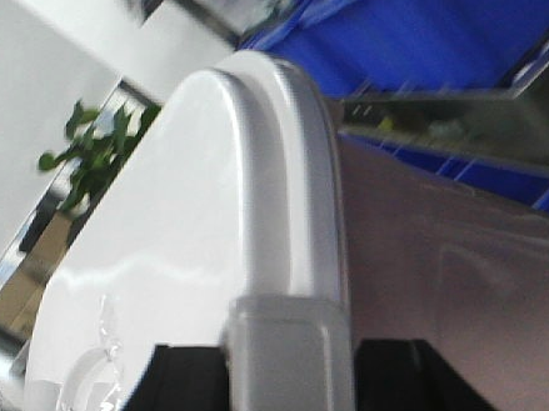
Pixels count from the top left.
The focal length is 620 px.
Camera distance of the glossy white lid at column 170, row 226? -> 16.4 centimeters
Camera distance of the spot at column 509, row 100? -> 59.1 centimeters
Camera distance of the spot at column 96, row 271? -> 23.7 centimeters
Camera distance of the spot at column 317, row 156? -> 12.1 centimeters
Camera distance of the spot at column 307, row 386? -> 9.5 centimeters
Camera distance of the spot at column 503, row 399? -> 15.9 centimeters
